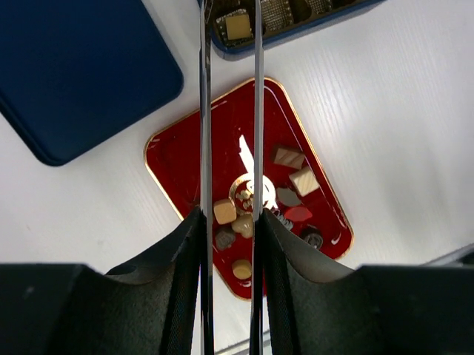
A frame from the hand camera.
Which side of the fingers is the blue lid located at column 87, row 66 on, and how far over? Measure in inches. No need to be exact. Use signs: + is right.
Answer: -6
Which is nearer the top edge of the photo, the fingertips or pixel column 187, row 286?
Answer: The fingertips.
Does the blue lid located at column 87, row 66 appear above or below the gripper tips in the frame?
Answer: Above.
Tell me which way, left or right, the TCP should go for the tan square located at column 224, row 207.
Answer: left
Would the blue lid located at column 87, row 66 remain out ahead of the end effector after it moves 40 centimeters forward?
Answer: No.
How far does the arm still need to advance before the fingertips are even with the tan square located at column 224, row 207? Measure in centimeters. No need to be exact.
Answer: 11
